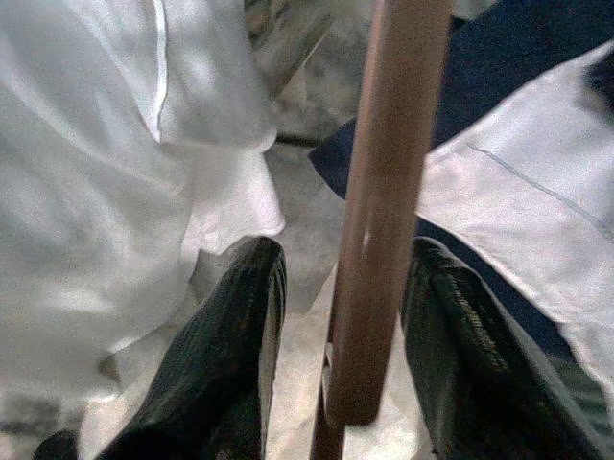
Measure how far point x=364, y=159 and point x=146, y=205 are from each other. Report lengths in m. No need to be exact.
0.40 m
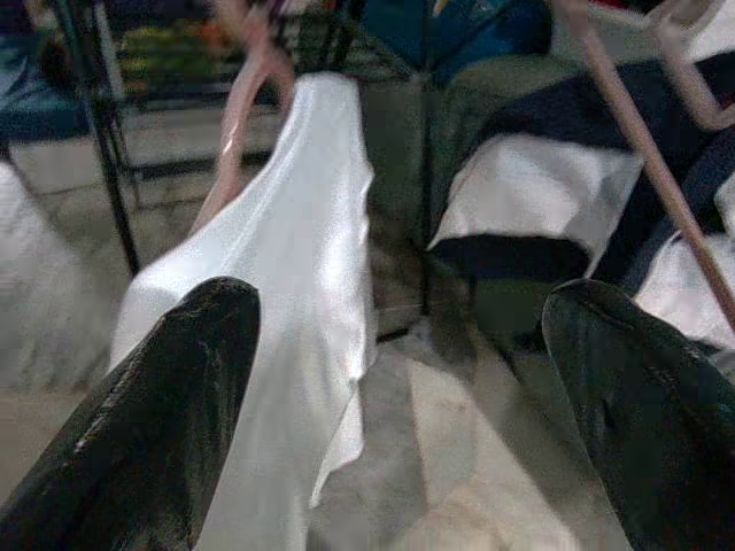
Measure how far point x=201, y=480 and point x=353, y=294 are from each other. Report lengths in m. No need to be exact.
0.37 m
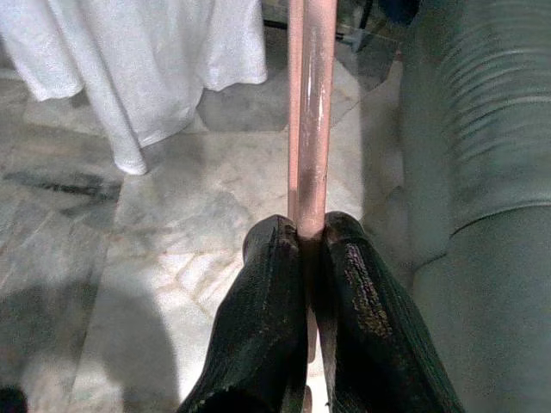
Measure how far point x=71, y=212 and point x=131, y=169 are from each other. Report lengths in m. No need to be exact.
0.15 m
